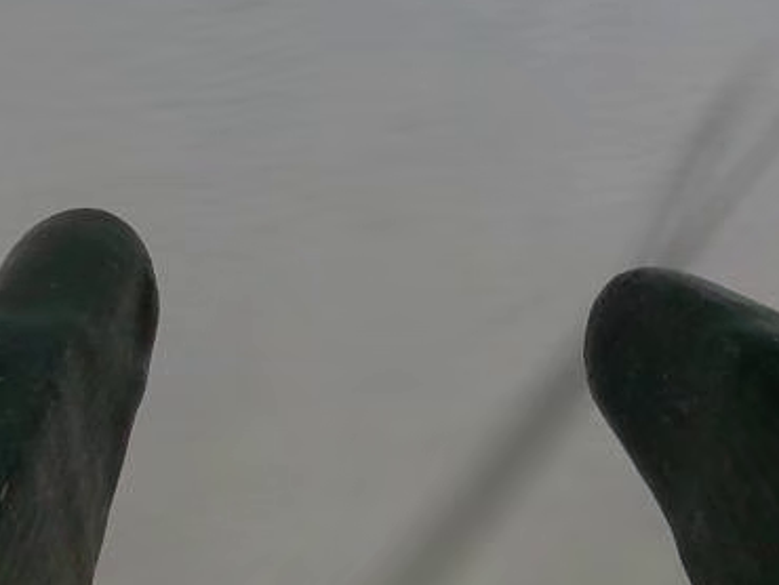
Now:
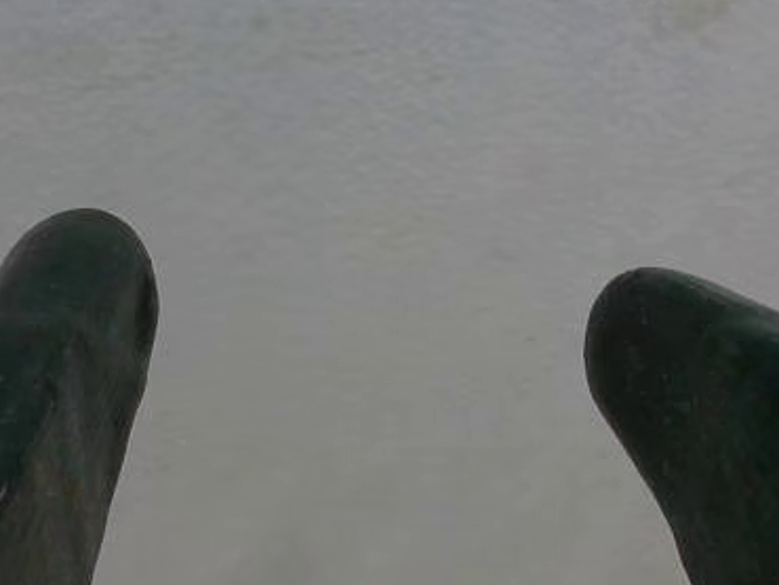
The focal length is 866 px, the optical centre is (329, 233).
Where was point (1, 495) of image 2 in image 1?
on the gripper
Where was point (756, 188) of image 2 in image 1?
[713, 144]
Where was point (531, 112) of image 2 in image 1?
[397, 47]
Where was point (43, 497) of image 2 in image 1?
on the gripper
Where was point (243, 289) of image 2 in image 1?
hidden
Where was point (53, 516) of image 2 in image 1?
on the gripper
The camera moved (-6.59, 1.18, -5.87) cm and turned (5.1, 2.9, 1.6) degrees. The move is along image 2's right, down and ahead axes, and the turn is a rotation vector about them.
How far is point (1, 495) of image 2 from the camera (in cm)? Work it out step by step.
In image 1: it moves with the camera, so can't triangulate
Estimated depth ≈ 5.9 cm
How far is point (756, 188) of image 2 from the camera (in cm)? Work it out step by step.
In image 1: (713, 144)
Lens distortion: small
Without the rotation = (713, 144) rotated by (-5.1, -2.9, -1.6) degrees = (658, 213)
Shift in x = 658 − 756 = -98 px
Pixels from centre = 658 − 329 = 329 px
Depth = (focal length × move right − pixels from centre × move ahead) ÷ shift = (866 × (-6.59) − 329 × (-5.87)) ÷ (-98) = (-5706.94 − (-1931.23)) ÷ (-98) = -3775.71 ÷ (-98) = 38.5 cm
